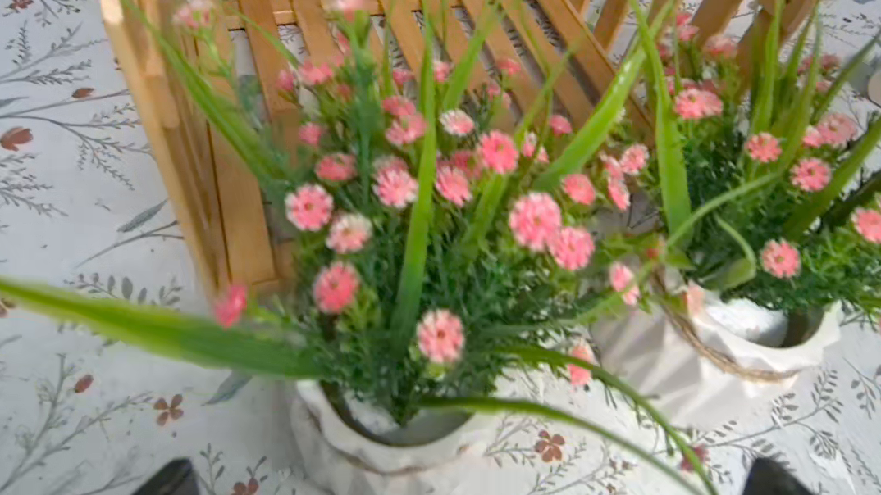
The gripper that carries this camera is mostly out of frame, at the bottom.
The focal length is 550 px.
Query: Let me know the depth of the ribbed white pot at [378, 475]. Reply in plain English.
Result: The ribbed white pot at [378, 475] is at a depth of 185 mm.
Query: How far left/right must the TCP travel to sit in line with the ribbed white pot at [378, 475]? Reply in plain English.
Result: Relative to the jaws, the side-to-side position of the ribbed white pot at [378, 475] is 30 mm left.
